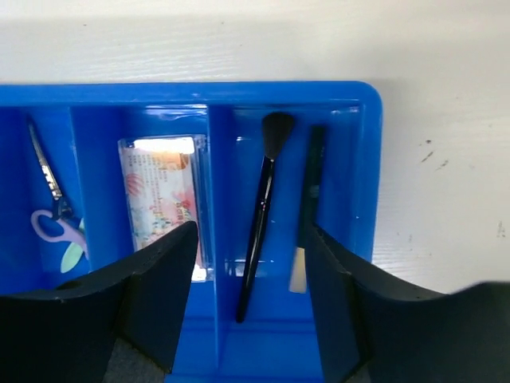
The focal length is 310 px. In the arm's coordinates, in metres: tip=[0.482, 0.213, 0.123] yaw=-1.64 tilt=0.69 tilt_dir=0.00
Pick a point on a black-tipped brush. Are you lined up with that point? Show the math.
Black-tipped brush: pixel (259, 224)
Going straight down, the gripper lands at: (263, 192)
Offset right in the picture ≈ -0.003 m
Offset up in the picture ≈ -0.025 m
Picture right, in the arm's axes = (cos(yaw), sin(yaw)) = (cos(-1.64), sin(-1.64)) = (-0.069, -0.998)
Picture up, in the arm's axes = (-sin(yaw), cos(yaw)) = (0.998, -0.069)
Move = offset right * picture right + offset up * picture up = -0.003 * (-0.069, -0.998) + (-0.025) * (0.998, -0.069) = (-0.025, 0.005) m
New position = tip + move = (0.482, 0.213) + (-0.025, 0.005) = (0.457, 0.218) m
Length of the move = sqrt((-0.025)^2 + 0.005^2) = 0.025 m
Lined up (within 0.02 m)? 0.025 >= 0.02, so no
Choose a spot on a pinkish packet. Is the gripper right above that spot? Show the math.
Pinkish packet: pixel (163, 200)
Going straight down, the gripper lands at: (263, 192)
Offset right in the picture ≈ -0.074 m
Offset up in the picture ≈ -0.005 m
Picture right, in the arm's axes = (cos(yaw), sin(yaw)) = (cos(-1.64), sin(-1.64)) = (-0.069, -0.998)
Picture up, in the arm's axes = (-sin(yaw), cos(yaw)) = (0.998, -0.069)
Move = offset right * picture right + offset up * picture up = -0.074 * (-0.069, -0.998) + (-0.005) * (0.998, -0.069) = (0.000, 0.074) m
New position = tip + move = (0.482, 0.213) + (0.000, 0.074) = (0.482, 0.287) m
Length of the move = sqrt(0.000^2 + 0.074^2) = 0.074 m
Lined up (within 0.02 m)? 0.074 >= 0.02, so no
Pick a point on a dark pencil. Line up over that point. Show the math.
Dark pencil: pixel (310, 200)
Going straight down, the gripper lands at: (263, 192)
Offset right in the picture ≈ 0.036 m
Offset up in the picture ≈ -0.005 m
Picture right, in the arm's axes = (cos(yaw), sin(yaw)) = (cos(-1.64), sin(-1.64)) = (-0.069, -0.998)
Picture up, in the arm's axes = (-sin(yaw), cos(yaw)) = (0.998, -0.069)
Move = offset right * picture right + offset up * picture up = 0.036 * (-0.069, -0.998) + (-0.005) * (0.998, -0.069) = (-0.007, -0.036) m
New position = tip + move = (0.482, 0.213) + (-0.007, -0.036) = (0.475, 0.177) m
Length of the move = sqrt((-0.007)^2 + (-0.036)^2) = 0.037 m
Lined up before moving (within 0.02 m)? 0.037 >= 0.02, so no
